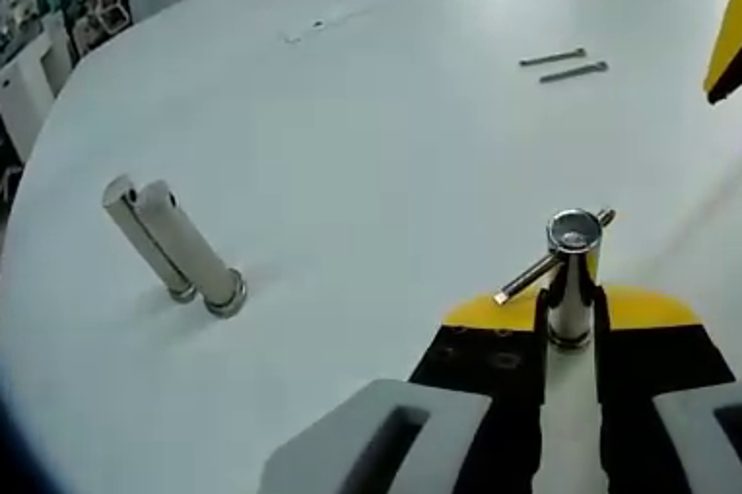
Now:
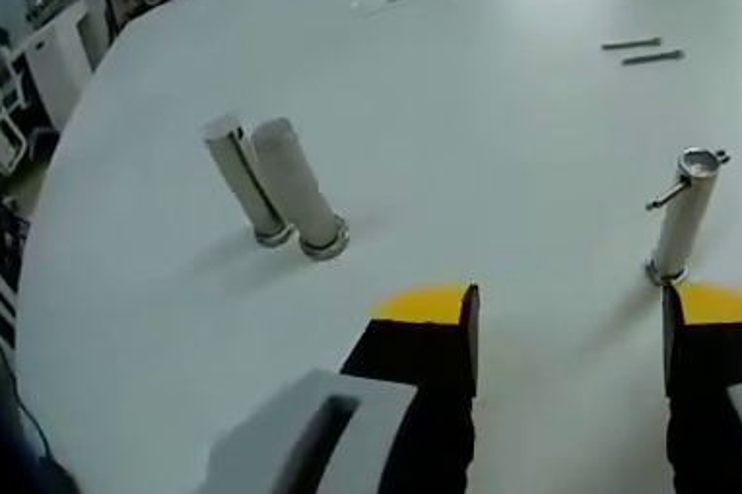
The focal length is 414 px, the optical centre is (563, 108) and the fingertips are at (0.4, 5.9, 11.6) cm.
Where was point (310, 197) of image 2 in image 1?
[203, 257]
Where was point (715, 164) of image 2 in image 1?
[597, 227]
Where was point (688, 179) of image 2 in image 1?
[560, 253]
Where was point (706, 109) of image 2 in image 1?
[634, 124]
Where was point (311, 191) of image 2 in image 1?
[203, 251]
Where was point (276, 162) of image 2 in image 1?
[165, 225]
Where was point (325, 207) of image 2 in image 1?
[219, 265]
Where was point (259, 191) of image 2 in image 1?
[160, 251]
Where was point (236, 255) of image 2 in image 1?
[152, 312]
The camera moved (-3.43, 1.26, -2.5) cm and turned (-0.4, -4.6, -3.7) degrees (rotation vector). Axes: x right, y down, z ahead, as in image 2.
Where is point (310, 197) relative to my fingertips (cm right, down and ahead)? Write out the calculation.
In image 1: (203, 257)
Lens distortion: too large to triangulate
Estimated depth ≈ 14.5 cm
Right of the camera ≈ -10.5 cm
Down from the camera ≈ 3.7 cm
Offset = (right, down, depth) - fingertips = (-10.5, 3.7, 14.5) - (0.4, 5.9, 11.6) = (-10.9, -2.2, 2.9) cm
Between the fingers? no
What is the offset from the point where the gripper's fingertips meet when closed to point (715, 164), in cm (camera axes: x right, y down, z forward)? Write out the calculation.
In image 1: (597, 227)
Lens distortion: too large to triangulate
Estimated depth ≈ 12.3 cm
Right of the camera ≈ 4.8 cm
Down from the camera ≈ 1.7 cm
Offset = (right, down, depth) - fingertips = (4.8, 1.7, 12.3) - (0.4, 5.9, 11.6) = (4.4, -4.2, 0.7) cm
Between the fingers? no
